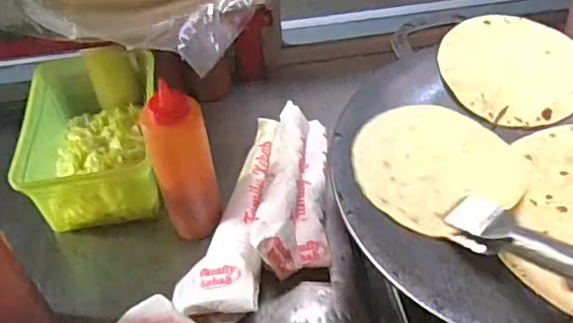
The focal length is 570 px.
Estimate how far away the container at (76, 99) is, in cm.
71.9
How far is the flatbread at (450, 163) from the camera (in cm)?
51.3
